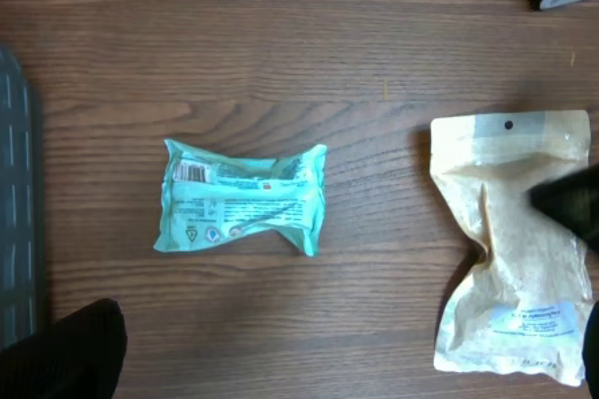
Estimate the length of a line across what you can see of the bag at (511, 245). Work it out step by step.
True span ≈ 21.7 cm
Endpoints: (510, 115), (512, 371)
Span in pixels = √((512 - 510)² + (371 - 115)²) = 256 px
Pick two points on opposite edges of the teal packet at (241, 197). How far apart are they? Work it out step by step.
True span ≈ 12.3 cm
Endpoints: (162, 195), (324, 201)
Span in pixels = √((324 - 162)² + (201 - 195)²) = 162 px
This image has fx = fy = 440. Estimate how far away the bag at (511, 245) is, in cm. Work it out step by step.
Distance = focal length · true span / span in pixels = 440 · 21.7 / 256 = 37.3 cm
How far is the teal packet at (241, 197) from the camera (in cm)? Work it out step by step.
Distance = focal length · true span / span in pixels = 440 · 12.3 / 162 = 33.4 cm
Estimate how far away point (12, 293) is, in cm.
26.0
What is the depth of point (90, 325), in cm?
8.3
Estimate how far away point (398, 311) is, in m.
0.364
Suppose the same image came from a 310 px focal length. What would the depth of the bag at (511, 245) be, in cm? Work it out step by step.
Distance = focal length · true span / span in pixels = 310 · 21.7 / 256 = 26.3 cm
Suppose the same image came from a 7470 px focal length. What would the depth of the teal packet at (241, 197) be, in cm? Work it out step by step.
Distance = focal length · true span / span in pixels = 7470 · 12.3 / 162 = 567.2 cm
